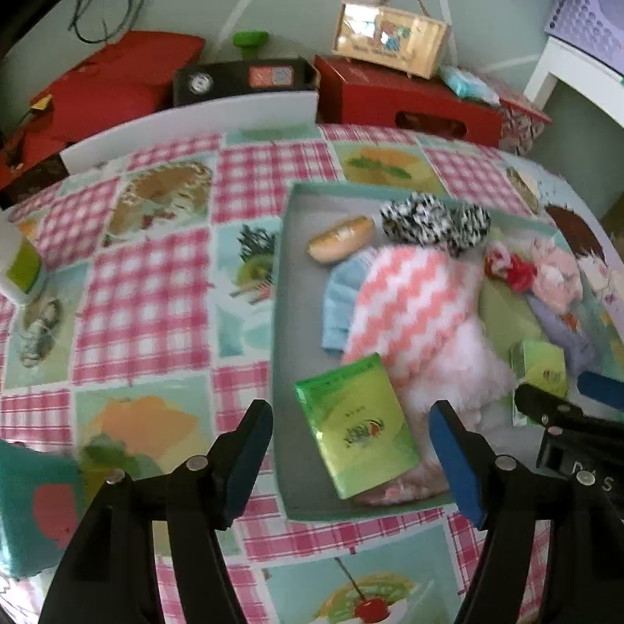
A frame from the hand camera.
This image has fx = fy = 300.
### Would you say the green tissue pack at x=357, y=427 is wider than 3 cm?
yes

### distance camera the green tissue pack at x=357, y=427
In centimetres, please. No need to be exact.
~14 cm

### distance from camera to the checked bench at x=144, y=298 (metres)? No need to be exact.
~0.18 m

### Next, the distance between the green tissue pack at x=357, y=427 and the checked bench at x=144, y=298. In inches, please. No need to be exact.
~7 in

